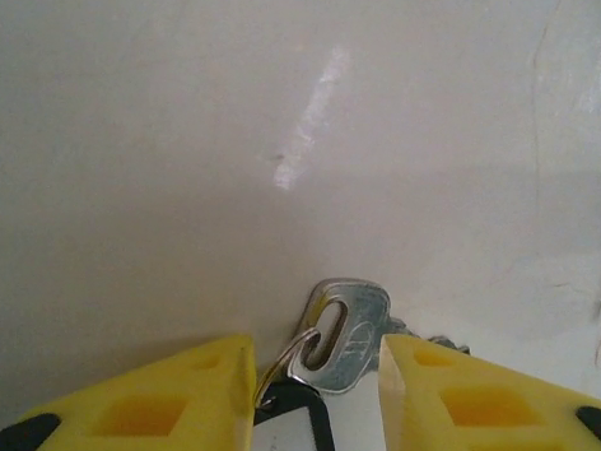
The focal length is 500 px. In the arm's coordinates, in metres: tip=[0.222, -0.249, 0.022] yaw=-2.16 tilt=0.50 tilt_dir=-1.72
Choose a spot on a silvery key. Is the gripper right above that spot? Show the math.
Silvery key: at (348, 330)
Going straight down, the gripper lands at: (302, 341)
Gap right in the picture ≈ 0.011 m
Gap up in the picture ≈ 0.000 m
Picture right, in the arm's axes = (cos(yaw), sin(yaw)) = (cos(-2.16), sin(-2.16)) = (-0.556, -0.831)
Picture up, in the arm's axes = (-sin(yaw), cos(yaw)) = (0.831, -0.556)
Move = gap right * picture right + gap up * picture up = 0.011 * (-0.556, -0.831) + 0.000 * (0.831, -0.556) = (-0.006, -0.009) m
Goal = tip + move = (0.222, -0.249) + (-0.006, -0.009) = (0.216, -0.258) m
Distance to move = sqrt((-0.006)^2 + (-0.009)^2) = 0.011 m
Lined up (within 0.02 m)? 0.011 < 0.02, so yes
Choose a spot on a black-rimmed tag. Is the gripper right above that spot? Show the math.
Black-rimmed tag: at (294, 440)
Going straight down, the gripper lands at: (302, 341)
Gap right in the picture ≈ -0.001 m
Gap up in the picture ≈ -0.025 m
Picture right, in the arm's axes = (cos(yaw), sin(yaw)) = (cos(-2.16), sin(-2.16)) = (-0.556, -0.831)
Picture up, in the arm's axes = (-sin(yaw), cos(yaw)) = (0.831, -0.556)
Move = gap right * picture right + gap up * picture up = -0.001 * (-0.556, -0.831) + (-0.025) * (0.831, -0.556) = (-0.020, 0.015) m
Goal = tip + move = (0.222, -0.249) + (-0.020, 0.015) = (0.202, -0.234) m
Distance to move = sqrt((-0.020)^2 + 0.015^2) = 0.025 m
Lined up (within 0.02 m)? 0.025 >= 0.02, so no
